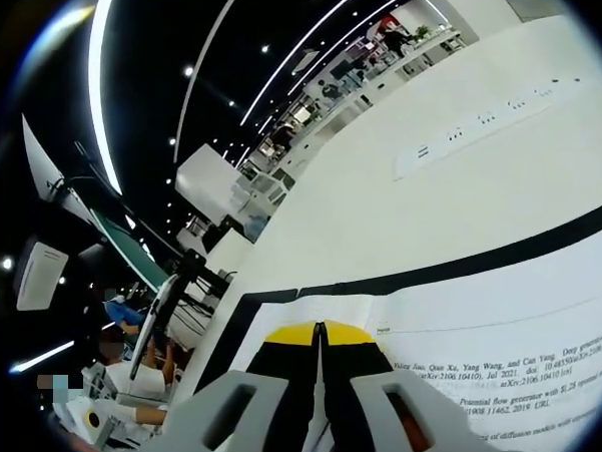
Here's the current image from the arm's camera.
- which of the spot at (468, 178) and the spot at (307, 68) does the camera see from farther away
- My answer is the spot at (307, 68).
- What's the distance to the spot at (377, 268) from the camera position?
- Close to 0.143 m.
- What's the camera depth reading for the spot at (261, 286)?
- Its depth is about 0.307 m.
- In this picture, how far from the camera is the spot at (198, 350)?
- I'd estimate 0.356 m.
- Which is more close to camera, the spot at (423, 179) or the spot at (179, 181)?
- The spot at (423, 179) is closest.
- How far do you reckon the spot at (261, 286) is from the spot at (377, 268)?
- I get 0.209 m.
